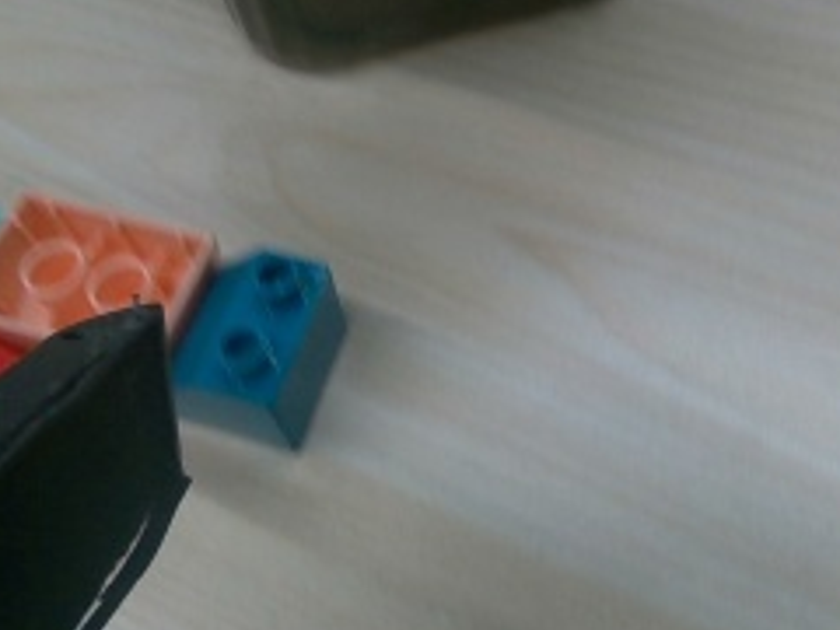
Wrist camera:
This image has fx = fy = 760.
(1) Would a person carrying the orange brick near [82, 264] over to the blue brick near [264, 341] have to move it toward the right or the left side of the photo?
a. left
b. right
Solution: b.
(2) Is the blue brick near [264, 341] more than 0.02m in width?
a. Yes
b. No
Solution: a.
